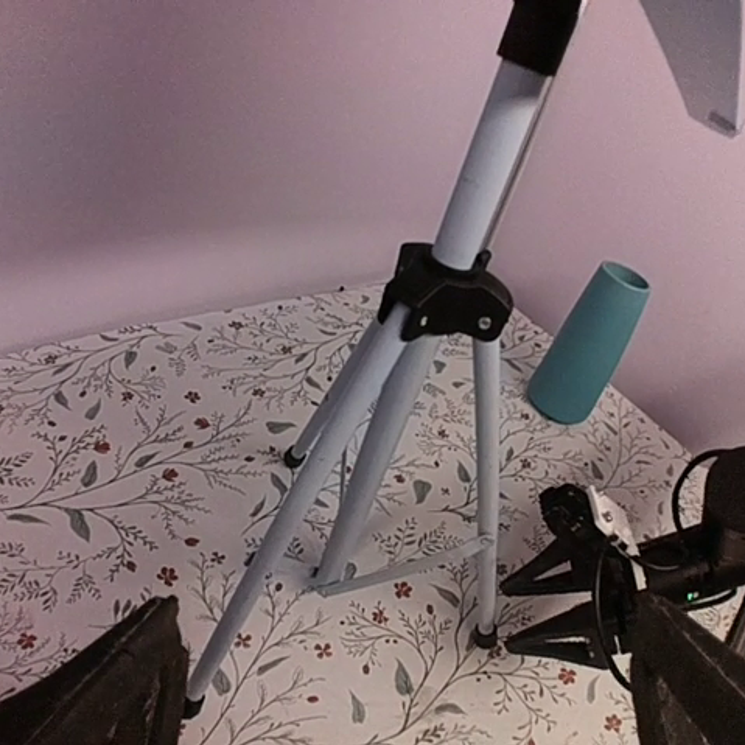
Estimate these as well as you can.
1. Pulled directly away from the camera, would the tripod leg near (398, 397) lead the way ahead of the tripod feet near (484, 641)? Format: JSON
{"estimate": "no"}
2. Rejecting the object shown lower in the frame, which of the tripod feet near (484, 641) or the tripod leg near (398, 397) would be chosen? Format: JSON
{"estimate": "the tripod leg"}
